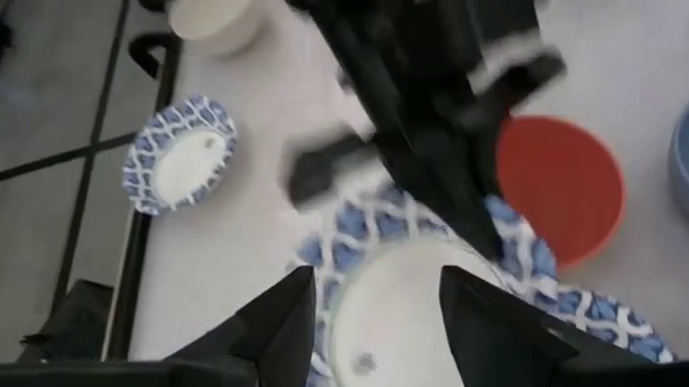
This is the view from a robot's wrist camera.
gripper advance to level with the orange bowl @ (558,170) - 26.6 cm
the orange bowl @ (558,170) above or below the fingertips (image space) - above
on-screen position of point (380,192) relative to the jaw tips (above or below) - above
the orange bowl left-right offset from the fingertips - right 19.8 cm
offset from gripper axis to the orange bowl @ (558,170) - right 19.8 cm, down 2.8 cm
